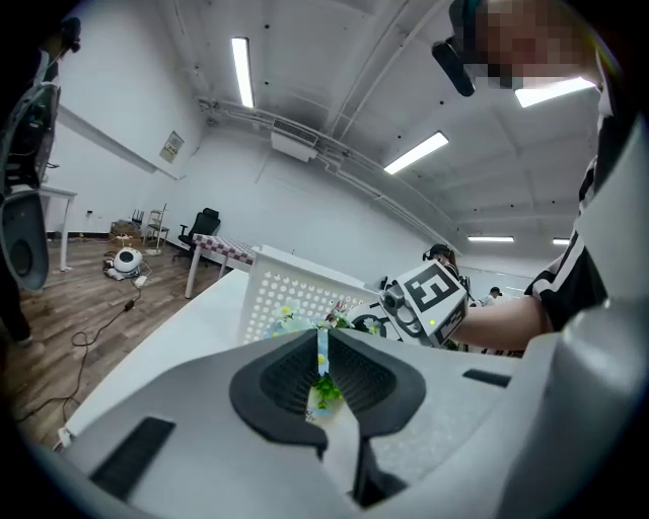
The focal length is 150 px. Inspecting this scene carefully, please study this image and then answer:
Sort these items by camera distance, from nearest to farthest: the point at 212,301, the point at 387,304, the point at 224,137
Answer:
the point at 387,304
the point at 212,301
the point at 224,137

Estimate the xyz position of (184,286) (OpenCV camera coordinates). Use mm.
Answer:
(-1878, 396, 1619)

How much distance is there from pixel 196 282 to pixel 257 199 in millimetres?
2117

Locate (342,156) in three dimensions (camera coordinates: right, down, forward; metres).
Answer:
(0.378, -2.061, 2.796)

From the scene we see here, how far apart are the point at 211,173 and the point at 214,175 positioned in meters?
0.10

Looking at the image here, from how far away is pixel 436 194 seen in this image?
11.526ft

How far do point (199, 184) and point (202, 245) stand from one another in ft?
8.13

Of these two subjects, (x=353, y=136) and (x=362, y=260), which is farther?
(x=362, y=260)

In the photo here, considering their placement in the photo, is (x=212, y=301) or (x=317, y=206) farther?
(x=317, y=206)

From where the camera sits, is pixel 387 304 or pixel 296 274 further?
pixel 296 274

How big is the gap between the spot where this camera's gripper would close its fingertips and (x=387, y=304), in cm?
11.6

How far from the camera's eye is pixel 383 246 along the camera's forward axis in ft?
13.11

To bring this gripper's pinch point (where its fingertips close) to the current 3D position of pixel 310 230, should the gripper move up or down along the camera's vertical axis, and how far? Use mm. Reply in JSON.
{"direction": "up", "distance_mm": 665}

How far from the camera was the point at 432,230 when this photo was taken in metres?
3.64

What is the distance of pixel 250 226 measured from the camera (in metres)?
3.15

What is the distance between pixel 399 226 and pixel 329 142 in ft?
9.39

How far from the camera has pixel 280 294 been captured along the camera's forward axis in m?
0.25

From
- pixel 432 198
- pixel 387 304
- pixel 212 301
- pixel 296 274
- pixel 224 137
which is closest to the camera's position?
pixel 387 304

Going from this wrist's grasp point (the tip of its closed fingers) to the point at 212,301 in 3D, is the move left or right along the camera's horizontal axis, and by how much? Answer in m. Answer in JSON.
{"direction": "left", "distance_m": 0.339}

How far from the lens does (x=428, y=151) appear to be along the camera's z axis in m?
1.58

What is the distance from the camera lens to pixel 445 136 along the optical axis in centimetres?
125.0

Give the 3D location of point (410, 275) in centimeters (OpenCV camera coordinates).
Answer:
(11.5, 2.4, 18.8)

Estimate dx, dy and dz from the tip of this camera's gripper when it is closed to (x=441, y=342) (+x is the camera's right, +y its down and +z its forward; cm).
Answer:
(12.7, 4.4, 2.6)

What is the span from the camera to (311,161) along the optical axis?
332.4 cm

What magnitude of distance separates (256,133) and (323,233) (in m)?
2.97

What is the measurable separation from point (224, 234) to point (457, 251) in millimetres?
6684

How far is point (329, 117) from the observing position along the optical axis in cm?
226.1
